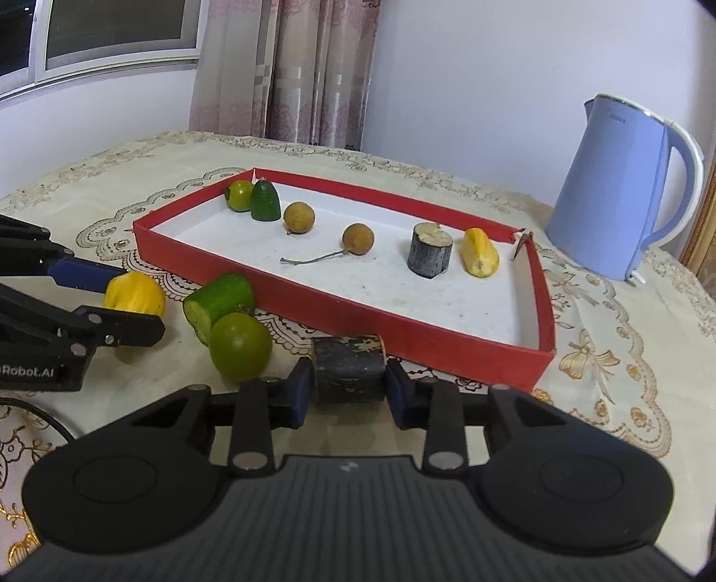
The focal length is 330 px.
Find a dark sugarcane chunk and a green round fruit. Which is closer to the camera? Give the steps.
Dark sugarcane chunk: pixel (431, 245), depth ~ 26.2 cm
Green round fruit: pixel (240, 342), depth ~ 16.0 cm
Compare the depths: 16.0 < 26.2
Closer: green round fruit
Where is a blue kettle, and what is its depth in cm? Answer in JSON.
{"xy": [605, 213], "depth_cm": 32.3}
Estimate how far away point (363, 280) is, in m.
0.263
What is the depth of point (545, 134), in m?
0.902
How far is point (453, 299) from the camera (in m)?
0.255
